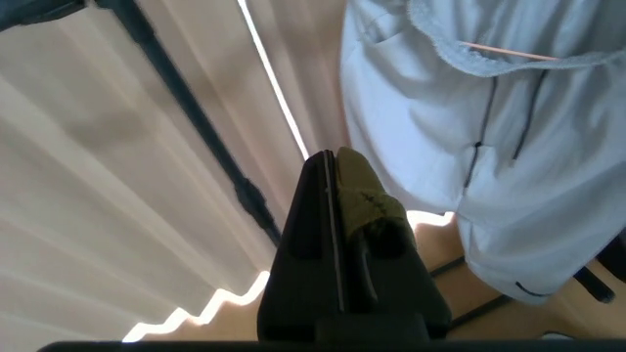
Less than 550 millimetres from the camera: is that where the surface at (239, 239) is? No
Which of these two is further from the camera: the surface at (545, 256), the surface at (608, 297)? The surface at (608, 297)
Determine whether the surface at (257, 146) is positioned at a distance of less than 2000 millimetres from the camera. Yes
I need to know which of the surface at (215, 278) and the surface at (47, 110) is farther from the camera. The surface at (215, 278)
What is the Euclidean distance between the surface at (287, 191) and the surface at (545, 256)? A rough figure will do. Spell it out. Six hundred one millimetres
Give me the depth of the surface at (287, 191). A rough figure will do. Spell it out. Eight hundred ninety-nine millimetres
